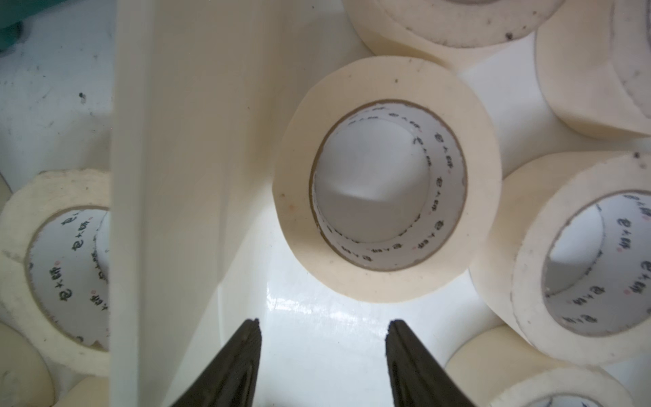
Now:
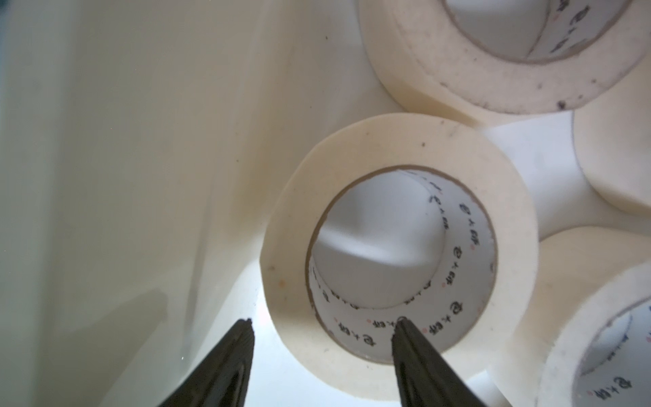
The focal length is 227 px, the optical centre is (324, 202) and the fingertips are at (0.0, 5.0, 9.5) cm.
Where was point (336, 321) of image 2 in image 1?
[339, 244]
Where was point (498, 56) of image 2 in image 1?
[452, 1]
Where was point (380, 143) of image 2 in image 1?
[361, 83]
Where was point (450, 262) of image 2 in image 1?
[434, 192]
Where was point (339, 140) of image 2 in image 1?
[328, 84]
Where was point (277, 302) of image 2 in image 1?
[288, 224]
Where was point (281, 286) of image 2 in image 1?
[291, 210]
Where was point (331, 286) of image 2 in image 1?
[334, 225]
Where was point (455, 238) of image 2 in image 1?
[436, 171]
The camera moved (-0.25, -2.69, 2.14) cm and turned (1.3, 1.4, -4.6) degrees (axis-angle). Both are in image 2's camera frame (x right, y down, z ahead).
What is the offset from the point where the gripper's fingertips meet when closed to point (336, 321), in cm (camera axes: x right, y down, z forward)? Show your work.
Match in image 1: (339, 244)
Lens distortion: small
Without the rotation = (339, 244) rotated by (-1.3, -1.4, 4.6) degrees = (330, 250)
Shift in y = 250 − 321 = -71 px
Pixels from centre = 250 − 202 = 48 px
Depth = (focal length × move down − pixels from centre × move ahead) ÷ shift = (227 × (-2.69) − 48 × 2.14) ÷ (-71) = (-610.63 − 102.72) ÷ (-71) = -713.35 ÷ (-71) = 10.0 cm
Right of the camera ≈ 0.5 cm
Down from the camera ≈ 4.9 cm
Offset = (right, down, depth) − fingertips = (0.5, 4.9, 10.0) − (0.0, 5.0, 9.5) = (0.5, -0.1, 0.5) cm
Between the fingers? maybe
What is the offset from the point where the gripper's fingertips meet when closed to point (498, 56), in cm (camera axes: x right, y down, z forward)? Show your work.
Match in image 1: (452, 1)
Lens distortion: small
Without the rotation = (452, 1) rotated by (-1.3, -1.4, 4.6) degrees = (457, 23)
Shift in x = 457 − 498 = -41 px
Pixels from centre = 457 − 324 = 133 px
Depth = (focal length × move right − pixels from centre × move ahead) ÷ shift = (227 × (-0.25) − 133 × 2.14) ÷ (-41) = (-56.75 − 284.62) ÷ (-41) = -341.37 ÷ (-41) = 8.3 cm
Right of the camera ≈ 6.4 cm
Down from the camera ≈ -5.0 cm
Offset = (right, down, depth) − fingertips = (6.4, -5.0, 8.3) − (0.0, 5.0, 9.5) = (6.4, -10.0, -1.2) cm
Between the fingers? no
